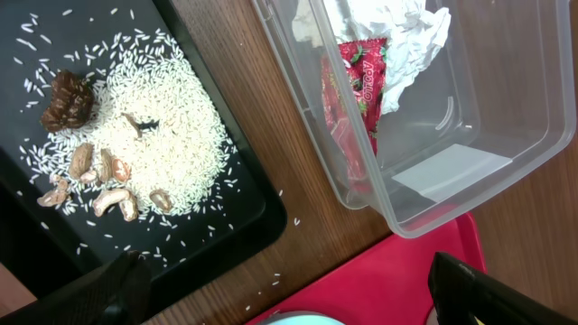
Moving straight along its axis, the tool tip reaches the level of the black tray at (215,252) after 0.139 meters.
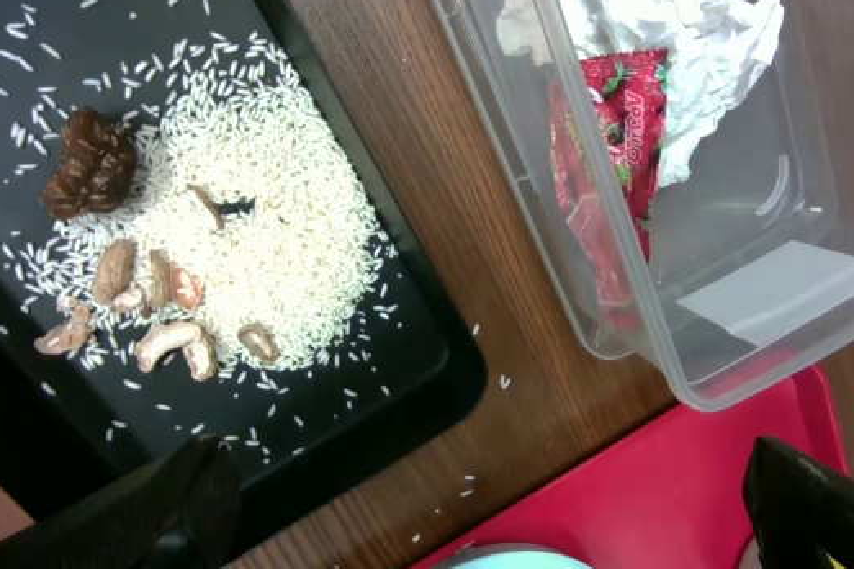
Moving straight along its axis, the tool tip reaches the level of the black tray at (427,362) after 0.162 meters.
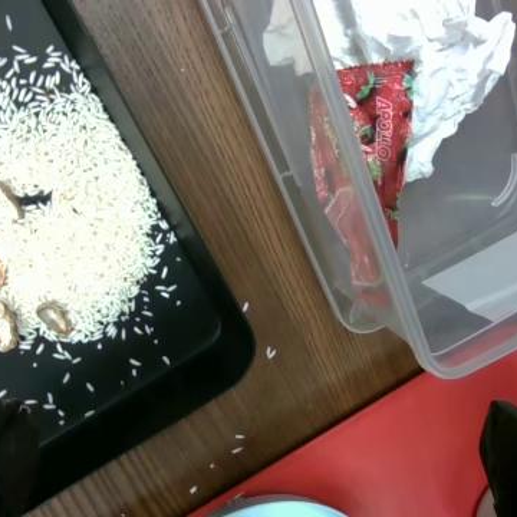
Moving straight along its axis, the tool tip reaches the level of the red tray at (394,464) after 0.173 meters.
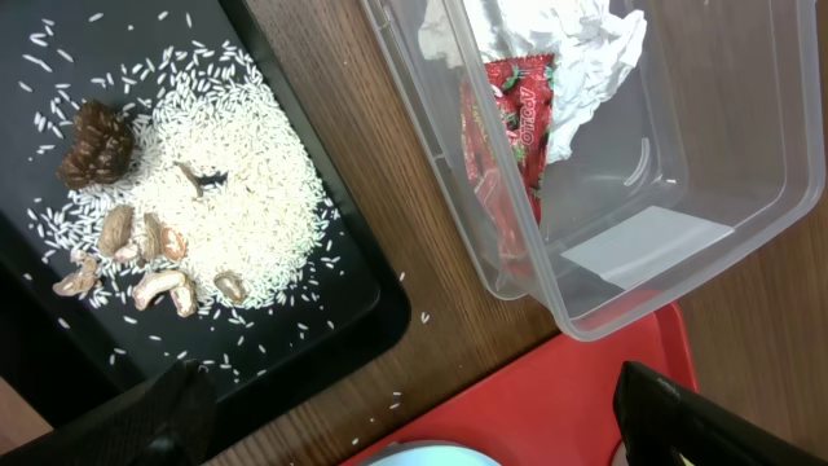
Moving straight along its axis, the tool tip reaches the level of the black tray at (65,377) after 0.103 meters.
